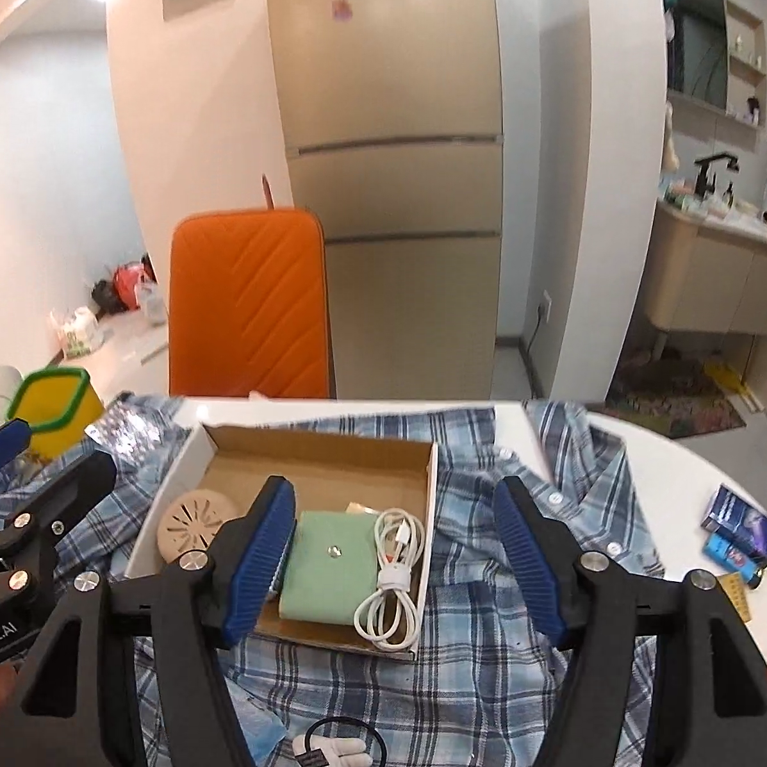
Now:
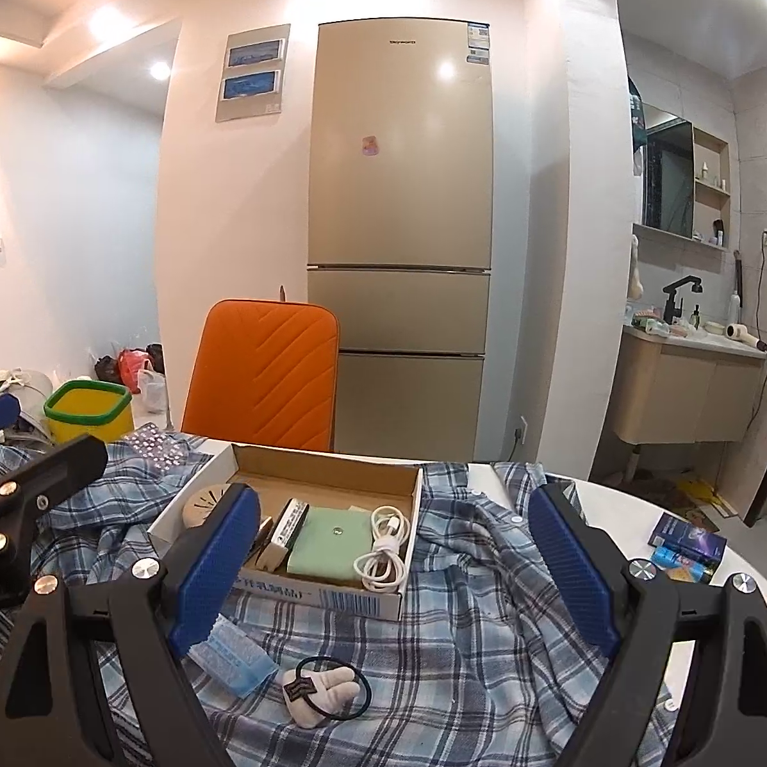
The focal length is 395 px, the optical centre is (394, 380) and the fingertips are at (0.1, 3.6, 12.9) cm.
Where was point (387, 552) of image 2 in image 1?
[396, 590]
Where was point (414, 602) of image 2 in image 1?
[432, 631]
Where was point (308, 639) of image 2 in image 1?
[316, 688]
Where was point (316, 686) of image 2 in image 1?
[327, 758]
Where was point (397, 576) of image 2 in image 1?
[407, 631]
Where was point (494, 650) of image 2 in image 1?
[520, 693]
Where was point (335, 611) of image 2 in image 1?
[342, 653]
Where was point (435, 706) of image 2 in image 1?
[453, 761]
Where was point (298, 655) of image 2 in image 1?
[306, 714]
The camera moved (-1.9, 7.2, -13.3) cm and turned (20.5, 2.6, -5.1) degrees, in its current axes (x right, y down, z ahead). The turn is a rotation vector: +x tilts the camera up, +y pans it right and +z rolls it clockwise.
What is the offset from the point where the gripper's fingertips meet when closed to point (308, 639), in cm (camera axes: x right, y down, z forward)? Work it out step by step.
Match in image 1: (316, 688)
Lens distortion: too large to triangulate
Depth ≈ 25.6 cm
Right of the camera ≈ -6.7 cm
Down from the camera ≈ 20.4 cm
Offset = (right, down, depth) - fingertips = (-6.7, 20.4, 25.6) - (0.1, 3.6, 12.9) = (-6.8, 16.8, 12.7) cm
Is that point where the fingertips would close? no
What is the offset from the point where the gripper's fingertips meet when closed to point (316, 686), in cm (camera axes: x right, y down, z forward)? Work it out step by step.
Match in image 1: (327, 758)
Lens distortion: too large to triangulate
Depth ≈ 19.6 cm
Right of the camera ≈ -5.1 cm
Down from the camera ≈ 20.0 cm
Offset = (right, down, depth) - fingertips = (-5.1, 20.0, 19.6) - (0.1, 3.6, 12.9) = (-5.2, 16.4, 6.7) cm
Is that point where the fingertips would close? no
